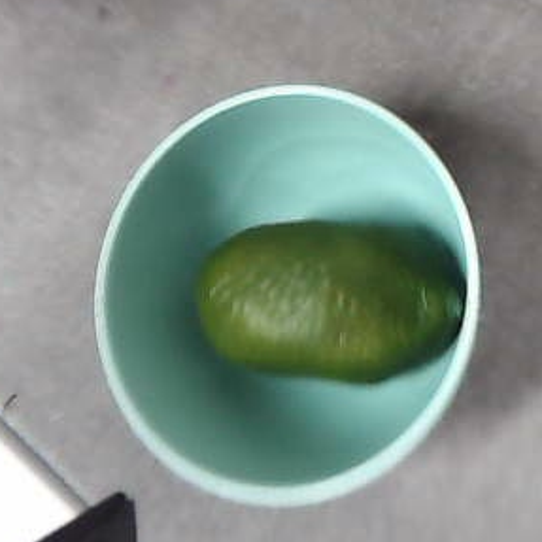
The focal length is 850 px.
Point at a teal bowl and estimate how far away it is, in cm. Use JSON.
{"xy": [276, 155], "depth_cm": 27.5}
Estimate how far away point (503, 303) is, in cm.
27.8
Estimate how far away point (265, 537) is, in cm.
29.8
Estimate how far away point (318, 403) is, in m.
0.279
